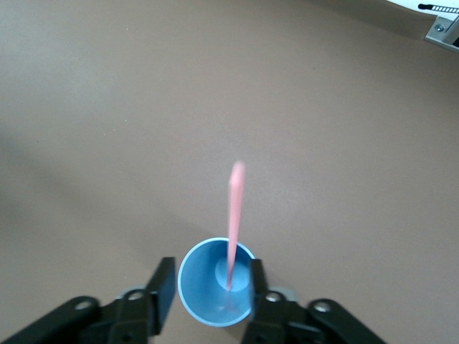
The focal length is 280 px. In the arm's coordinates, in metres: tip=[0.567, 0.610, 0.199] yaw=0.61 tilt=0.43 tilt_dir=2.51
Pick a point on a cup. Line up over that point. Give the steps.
Cup: pixel (216, 306)
Spot straight below the gripper: (245, 264)
Offset right in the image ≈ -0.027 m
Offset up in the image ≈ -0.041 m
Image right, in the arm's axes = (cos(yaw), sin(yaw)) = (cos(0.61), sin(0.61)) = (0.820, 0.573)
Image up, in the arm's axes = (-sin(yaw), cos(yaw)) = (-0.573, 0.820)
Move = offset right × image right + offset up × image up = -0.027 × (0.820, 0.573) + (-0.041) × (-0.573, 0.820) = (0.001, -0.049) m
Goal = tip + move = (0.567, 0.610) + (0.001, -0.049) = (0.568, 0.561) m
Length of the move = √(0.001² + (-0.049)²) = 0.049 m
Lined up to begin with (within 0.02 m)? 0.049 ≥ 0.02, so no
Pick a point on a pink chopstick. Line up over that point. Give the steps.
Pink chopstick: pixel (233, 231)
Spot straight below the gripper: (245, 264)
Offset right in the image ≈ -0.006 m
Offset up in the image ≈ 0.036 m
Image right, in the arm's axes = (cos(yaw), sin(yaw)) = (cos(0.61), sin(0.61)) = (0.820, 0.573)
Image up, in the arm's axes = (-sin(yaw), cos(yaw)) = (-0.573, 0.820)
Move = offset right × image right + offset up × image up = -0.006 × (0.820, 0.573) + 0.036 × (-0.573, 0.820) = (-0.026, 0.026) m
Goal = tip + move = (0.567, 0.610) + (-0.026, 0.026) = (0.541, 0.636) m
Length of the move = √((-0.026)² + 0.026²) = 0.037 m
Lined up to begin with (within 0.02 m)? 0.037 ≥ 0.02, so no
